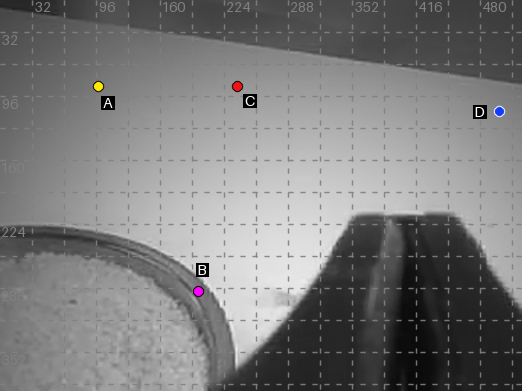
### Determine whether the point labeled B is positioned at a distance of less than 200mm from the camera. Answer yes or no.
No

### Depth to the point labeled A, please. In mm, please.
711

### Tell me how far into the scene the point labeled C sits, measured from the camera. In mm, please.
705

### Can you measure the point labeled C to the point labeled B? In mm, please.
277

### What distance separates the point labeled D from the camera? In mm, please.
662

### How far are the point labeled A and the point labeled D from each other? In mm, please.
285

